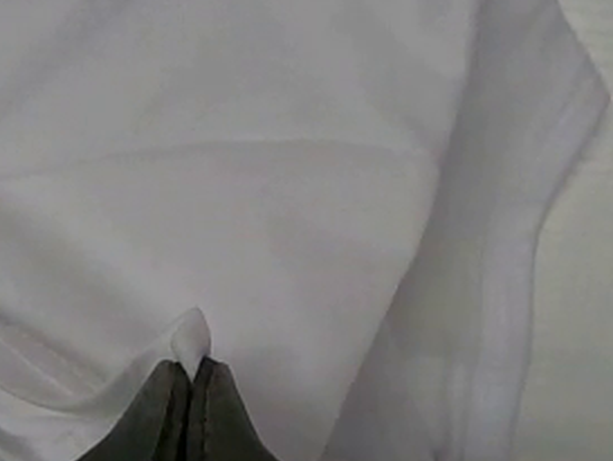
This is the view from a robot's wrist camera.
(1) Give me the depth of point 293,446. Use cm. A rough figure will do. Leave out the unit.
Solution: 24
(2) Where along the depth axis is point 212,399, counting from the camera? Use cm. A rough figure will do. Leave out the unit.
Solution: 12
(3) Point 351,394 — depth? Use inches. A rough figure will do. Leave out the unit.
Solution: 10
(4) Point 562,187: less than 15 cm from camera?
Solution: No.
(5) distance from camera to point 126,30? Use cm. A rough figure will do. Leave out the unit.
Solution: 26
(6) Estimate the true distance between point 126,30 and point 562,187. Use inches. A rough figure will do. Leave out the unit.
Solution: 5
